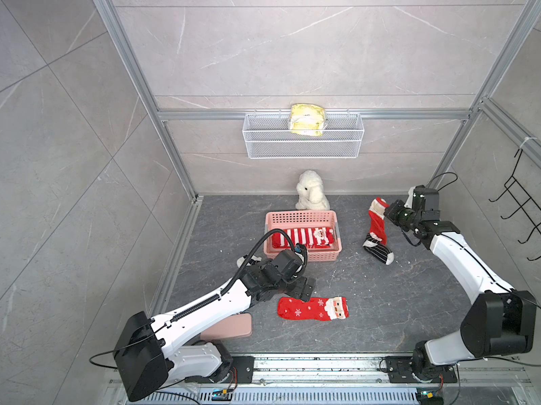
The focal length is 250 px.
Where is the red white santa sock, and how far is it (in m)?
(308, 236), 1.022 m
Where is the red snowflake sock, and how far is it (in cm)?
(322, 309), 85.8 cm
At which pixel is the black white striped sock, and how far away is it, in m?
(241, 261), 0.985 m
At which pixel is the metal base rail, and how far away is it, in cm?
(509, 382), 74.1 cm
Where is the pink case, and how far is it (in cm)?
(238, 325), 84.1 cm
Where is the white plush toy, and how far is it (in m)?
(309, 187), 0.983 m
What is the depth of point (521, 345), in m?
0.439
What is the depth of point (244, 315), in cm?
83.9
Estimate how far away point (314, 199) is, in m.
0.976
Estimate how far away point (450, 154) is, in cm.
105.8
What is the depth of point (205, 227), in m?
1.111
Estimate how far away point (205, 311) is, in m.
0.467
